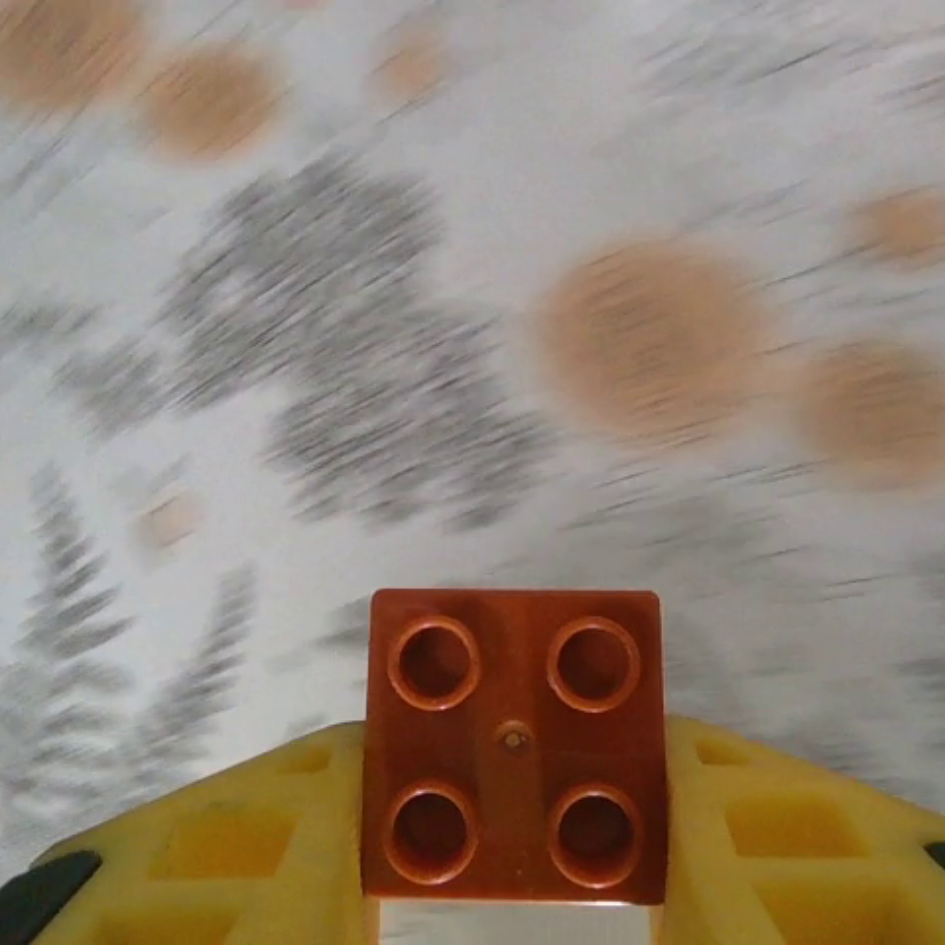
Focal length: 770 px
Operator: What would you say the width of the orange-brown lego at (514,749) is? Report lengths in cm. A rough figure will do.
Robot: ~3 cm
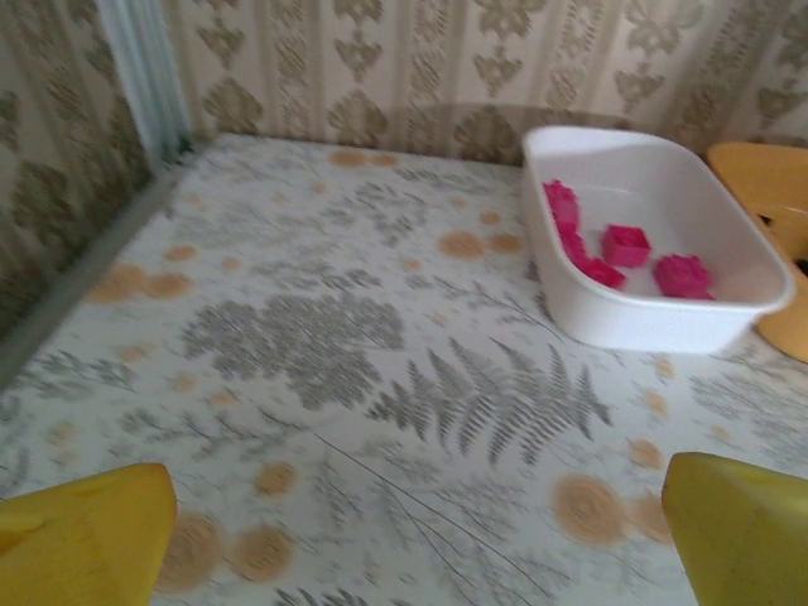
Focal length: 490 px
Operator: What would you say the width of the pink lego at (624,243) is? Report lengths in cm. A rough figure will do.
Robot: ~4 cm
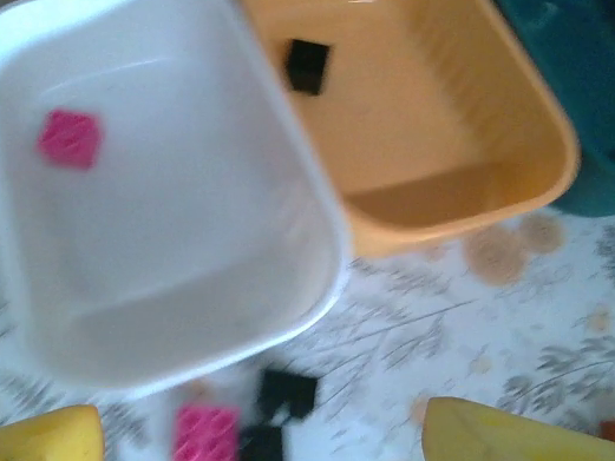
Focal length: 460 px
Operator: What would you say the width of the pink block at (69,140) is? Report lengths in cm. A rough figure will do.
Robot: ~4 cm
